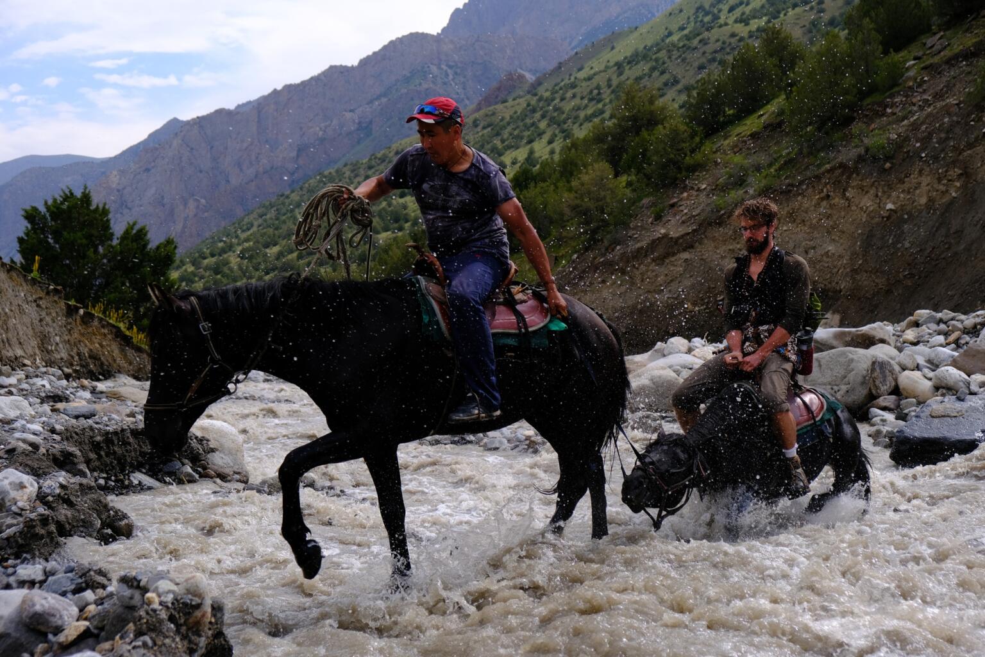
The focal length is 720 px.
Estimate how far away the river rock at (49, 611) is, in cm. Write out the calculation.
Edge pixels: (19, 611), (79, 611)
Actual size ≈ 27.0 cm
Apparent size = 79 - 19 = 60 px
Depth = focal length · actual size / apparent size = 720 · 27.0 / 60 = 324.0 cm
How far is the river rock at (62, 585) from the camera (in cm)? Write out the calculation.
Edge pixels: (41, 588), (83, 581)
Actual size ≈ 22.2 cm
Apparent size = √((83 - 41)² + (588 - 581)²) = 43 px
Depth = focal length · actual size / apparent size = 720 · 22.2 / 43 = 371.7 cm
